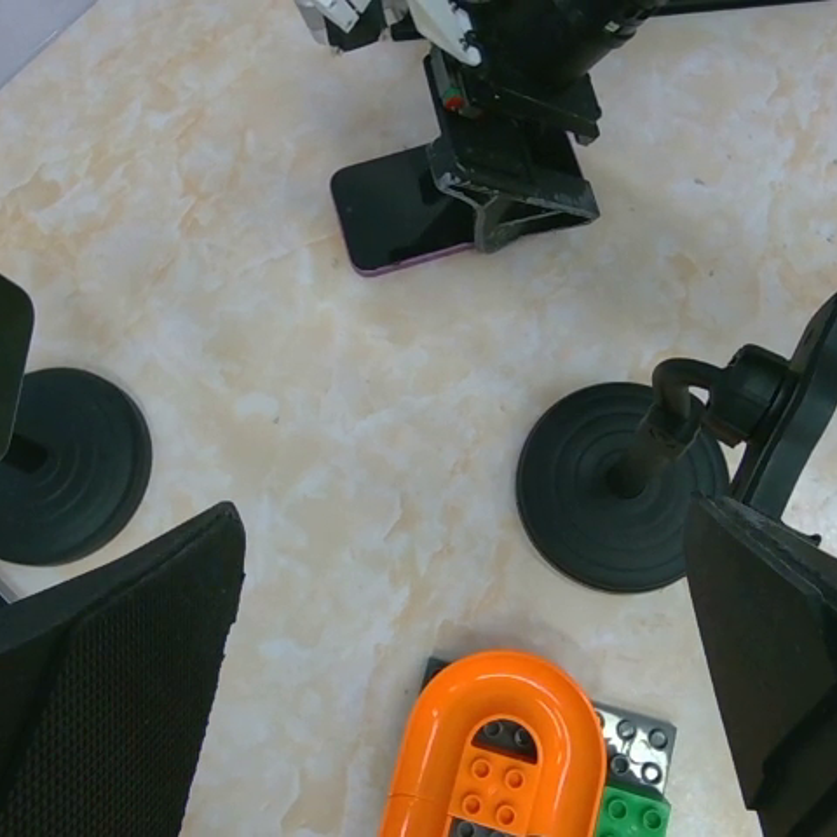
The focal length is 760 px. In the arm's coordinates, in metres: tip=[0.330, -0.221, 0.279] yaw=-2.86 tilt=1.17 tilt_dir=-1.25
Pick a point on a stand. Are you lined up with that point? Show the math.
Stand: pixel (616, 466)
Going straight down, the gripper lands at: (513, 603)
Gap right in the picture ≈ 0.054 m
Gap up in the picture ≈ 0.067 m
Picture right, in the arm's axes = (cos(yaw), sin(yaw)) = (cos(-2.86), sin(-2.86)) = (-0.961, -0.278)
Picture up, in the arm's axes = (-sin(yaw), cos(yaw)) = (0.278, -0.961)
Move = gap right · picture right + gap up · picture up = 0.054 · (-0.961, -0.278) + 0.067 · (0.278, -0.961) = (-0.033, -0.079) m
New position = tip + move = (0.330, -0.221) + (-0.033, -0.079) = (0.297, -0.300) m
Length of the move = √((-0.033)² + (-0.079)²) = 0.086 m
Lined up (within 0.02 m)? 0.086 ≥ 0.02, so no
